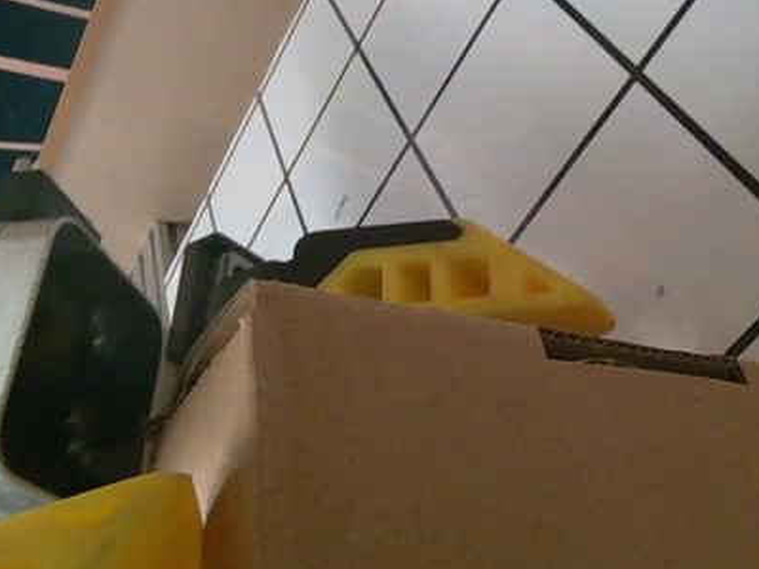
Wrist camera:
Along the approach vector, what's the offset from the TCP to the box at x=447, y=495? 0.8 cm along the approach axis.
